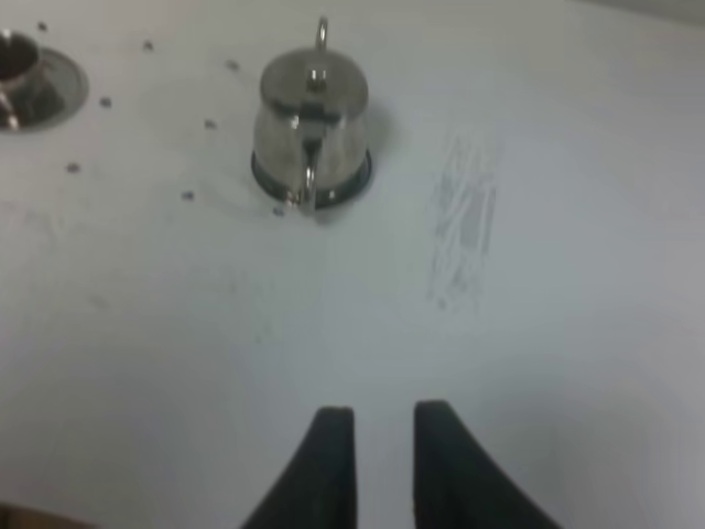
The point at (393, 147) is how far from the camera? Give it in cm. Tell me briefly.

Measured from the camera, the point at (393, 147) is 55.4 centimetres away.

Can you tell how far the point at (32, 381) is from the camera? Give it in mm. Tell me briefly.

Relative to the camera, the point at (32, 381) sits at a depth of 421 millimetres.

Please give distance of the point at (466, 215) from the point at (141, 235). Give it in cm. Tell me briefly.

A string stretched from the point at (466, 215) to the point at (141, 235) would measure 24.4 centimetres.

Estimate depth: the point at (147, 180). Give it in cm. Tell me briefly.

The camera sees the point at (147, 180) at a depth of 51.1 centimetres.

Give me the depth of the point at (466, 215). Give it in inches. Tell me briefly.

The point at (466, 215) has a depth from the camera of 20.6 inches.

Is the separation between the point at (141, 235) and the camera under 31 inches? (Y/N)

Y

